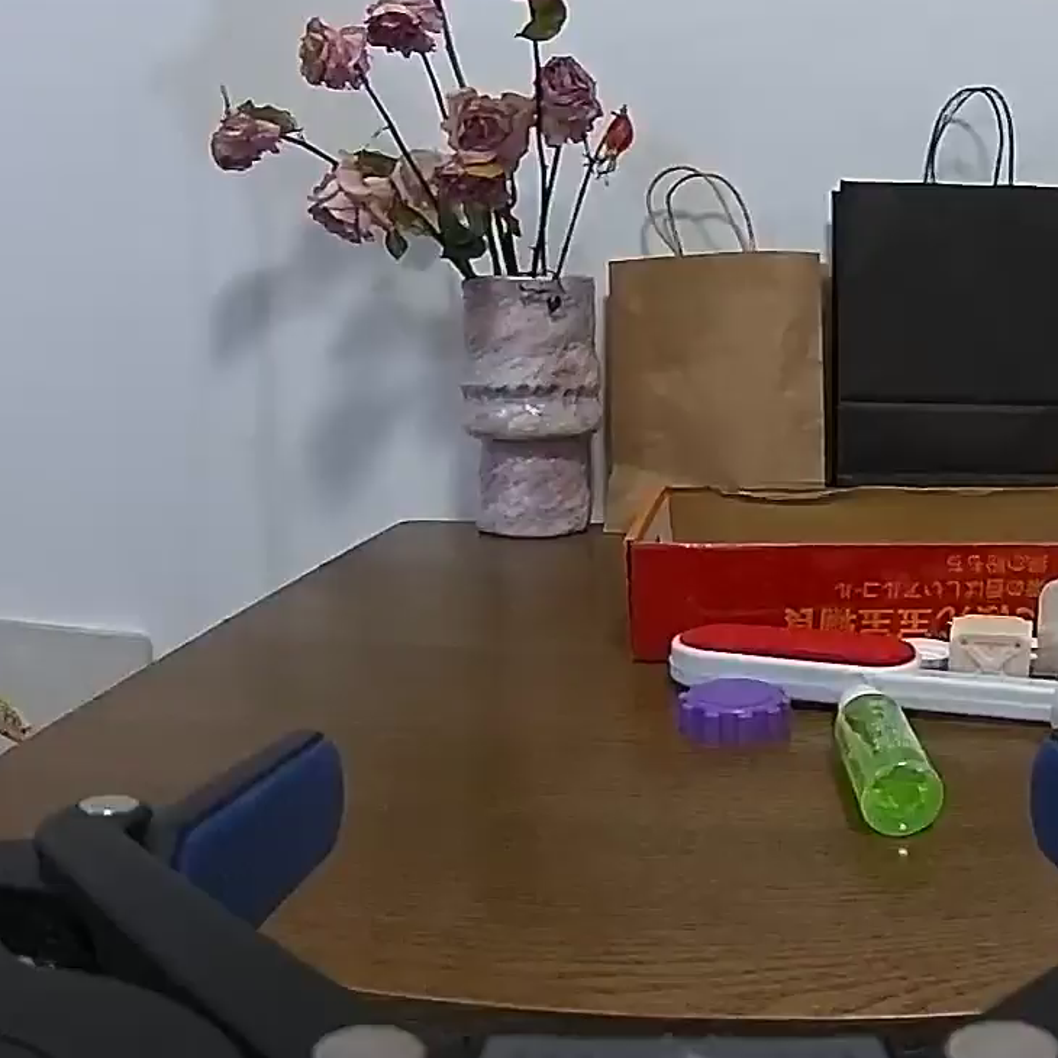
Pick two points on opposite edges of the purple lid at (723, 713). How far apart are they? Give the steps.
Real span ≈ 5.4 cm
Edges: (676, 713), (790, 713)
Span in pixels = 790 − 676 = 114 px
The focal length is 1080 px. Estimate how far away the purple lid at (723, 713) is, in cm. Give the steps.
Depth = focal length × real span ÷ span in pixels = 1080 × 5.4 ÷ 114 = 51.2 cm
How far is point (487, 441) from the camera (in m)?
1.002
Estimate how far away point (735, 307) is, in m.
1.009
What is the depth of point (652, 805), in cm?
43.3
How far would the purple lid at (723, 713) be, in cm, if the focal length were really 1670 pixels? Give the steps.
Depth = focal length × real span ÷ span in pixels = 1670 × 5.4 ÷ 114 = 79.1 cm
